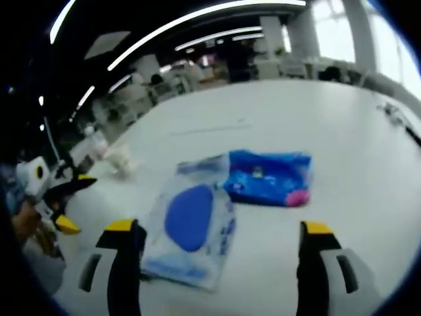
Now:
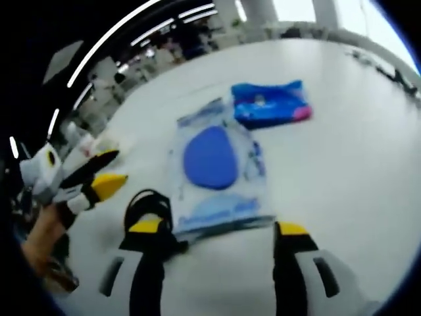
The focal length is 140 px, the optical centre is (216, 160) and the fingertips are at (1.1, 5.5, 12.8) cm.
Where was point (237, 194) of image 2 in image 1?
[195, 261]
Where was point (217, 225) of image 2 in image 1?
[169, 277]
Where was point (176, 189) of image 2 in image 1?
[154, 232]
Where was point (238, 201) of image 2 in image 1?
[192, 267]
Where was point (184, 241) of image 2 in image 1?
[146, 275]
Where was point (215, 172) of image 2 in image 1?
[186, 235]
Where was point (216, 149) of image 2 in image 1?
[196, 212]
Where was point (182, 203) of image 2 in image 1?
[153, 246]
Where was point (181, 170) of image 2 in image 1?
[163, 218]
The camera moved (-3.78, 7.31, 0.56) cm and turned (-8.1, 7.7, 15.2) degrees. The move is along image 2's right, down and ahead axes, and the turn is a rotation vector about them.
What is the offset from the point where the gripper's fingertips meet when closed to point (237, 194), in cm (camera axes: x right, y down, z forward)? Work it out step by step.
Match in image 1: (195, 261)
Lens distortion: too large to triangulate
Estimated depth ≈ 14.9 cm
Right of the camera = (x − centre x) × depth ÷ focal length = (237 − 216) × 14.9 ÷ 140 = 2.2 cm
Down from the camera = (y − centre y) × depth ÷ focal length = (194 − 160) × 14.9 ÷ 140 = 3.6 cm
Offset = (right, down, depth) − fingertips = (2.2, 3.6, 14.9) − (1.1, 5.5, 12.8) = (1.1, -1.9, 2.1) cm
If I closed now, would that point be between the fingertips? no
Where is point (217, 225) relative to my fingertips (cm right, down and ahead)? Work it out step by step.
Match in image 1: (169, 277)
Lens distortion: too large to triangulate
Estimated depth ≈ 12.2 cm
Right of the camera ≈ 0.1 cm
Down from the camera ≈ 6.1 cm
Offset = (right, down, depth) − fingertips = (0.1, 6.1, 12.2) − (1.1, 5.5, 12.8) = (-1.0, 0.6, -0.6) cm
If I closed now, would that point be between the fingertips? yes
